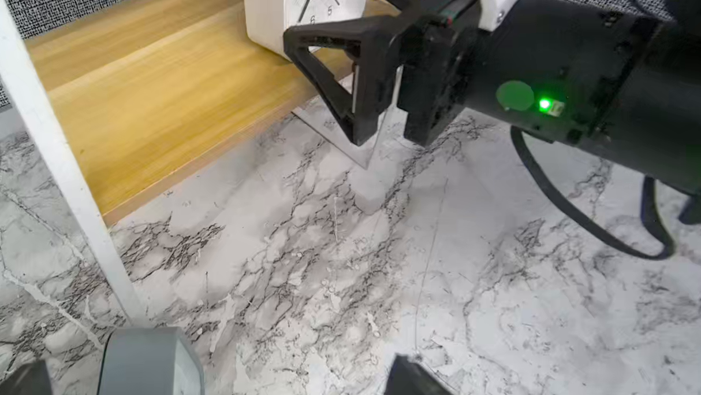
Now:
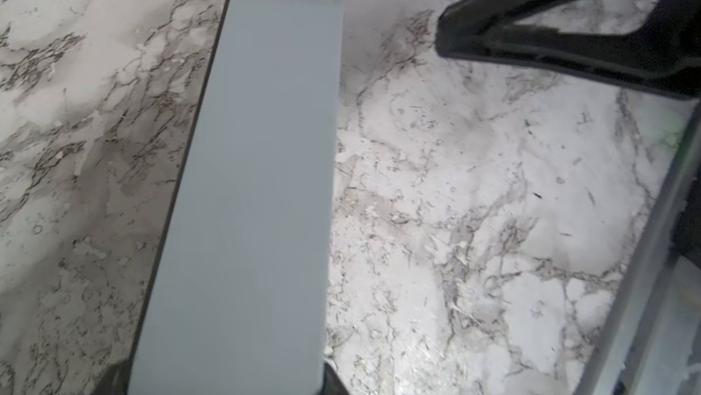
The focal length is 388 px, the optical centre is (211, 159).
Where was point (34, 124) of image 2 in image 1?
[183, 300]
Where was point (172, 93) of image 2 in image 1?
[291, 285]
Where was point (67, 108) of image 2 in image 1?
[208, 289]
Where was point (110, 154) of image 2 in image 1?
[238, 336]
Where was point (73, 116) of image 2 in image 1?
[211, 297]
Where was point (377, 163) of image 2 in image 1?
[486, 383]
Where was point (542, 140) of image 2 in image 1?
[689, 383]
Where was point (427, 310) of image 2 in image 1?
out of view
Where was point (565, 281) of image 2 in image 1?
out of view
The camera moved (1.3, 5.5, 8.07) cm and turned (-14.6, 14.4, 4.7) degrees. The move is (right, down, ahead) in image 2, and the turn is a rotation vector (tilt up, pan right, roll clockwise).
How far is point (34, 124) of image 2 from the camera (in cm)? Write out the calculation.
In image 1: (183, 300)
Lens distortion: small, but non-square pixels can throw off triangulation
Depth ≈ 25.6 cm
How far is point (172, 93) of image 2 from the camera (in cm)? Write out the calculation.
In image 1: (291, 285)
Lens distortion: small, but non-square pixels can throw off triangulation
Depth ≈ 27.9 cm
